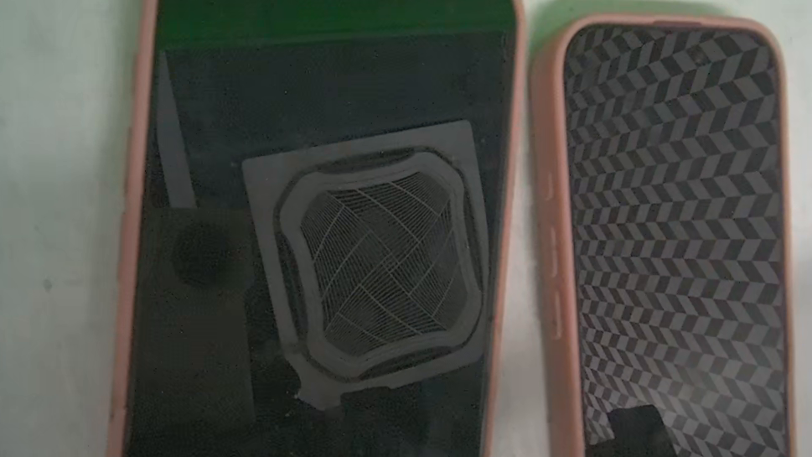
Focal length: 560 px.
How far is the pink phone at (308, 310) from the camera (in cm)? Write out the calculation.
Actual size ≈ 8.0 cm
Edges: (120, 294), (498, 327)
Size in the image = √((498 − 120)² + (327 − 294)²) = 379 px
Distance = focal length × actual size / size in the image = 560 × 8.0 / 379 = 11.8 cm
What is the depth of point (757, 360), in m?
0.153
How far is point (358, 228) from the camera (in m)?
0.115
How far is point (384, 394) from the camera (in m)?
0.119
